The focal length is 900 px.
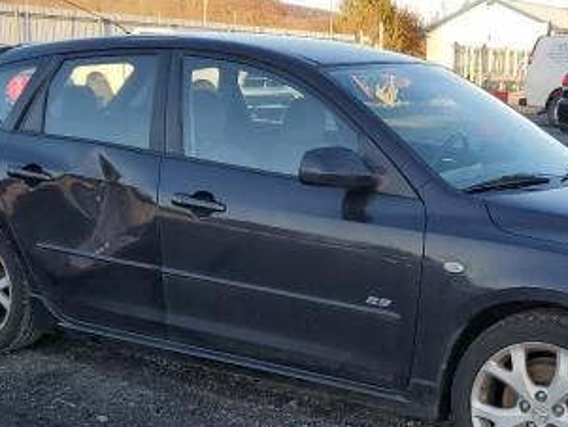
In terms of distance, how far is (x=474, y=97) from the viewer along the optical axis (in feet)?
14.7

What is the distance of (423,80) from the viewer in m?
4.32

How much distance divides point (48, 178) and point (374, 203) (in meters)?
1.72

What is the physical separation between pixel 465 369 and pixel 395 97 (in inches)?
50.1

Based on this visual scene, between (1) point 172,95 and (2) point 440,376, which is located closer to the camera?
(2) point 440,376

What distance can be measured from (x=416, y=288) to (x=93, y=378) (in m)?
1.87

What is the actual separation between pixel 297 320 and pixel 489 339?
84 cm

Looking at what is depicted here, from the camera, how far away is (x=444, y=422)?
152 inches

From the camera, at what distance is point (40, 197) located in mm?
4454

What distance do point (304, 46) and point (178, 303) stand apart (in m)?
1.33

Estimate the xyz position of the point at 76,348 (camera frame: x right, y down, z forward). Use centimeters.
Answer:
(-110, 73, 492)

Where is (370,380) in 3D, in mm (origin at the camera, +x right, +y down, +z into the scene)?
(346, 670, 3551)

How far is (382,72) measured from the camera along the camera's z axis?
414 cm

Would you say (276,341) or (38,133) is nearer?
(276,341)

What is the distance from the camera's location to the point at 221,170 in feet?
12.8

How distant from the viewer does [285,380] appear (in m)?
3.81

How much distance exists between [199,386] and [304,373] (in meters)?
0.81

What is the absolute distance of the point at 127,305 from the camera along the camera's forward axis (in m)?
4.24

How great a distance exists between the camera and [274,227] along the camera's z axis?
3700 millimetres

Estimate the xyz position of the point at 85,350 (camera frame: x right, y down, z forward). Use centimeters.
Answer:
(-105, 73, 489)
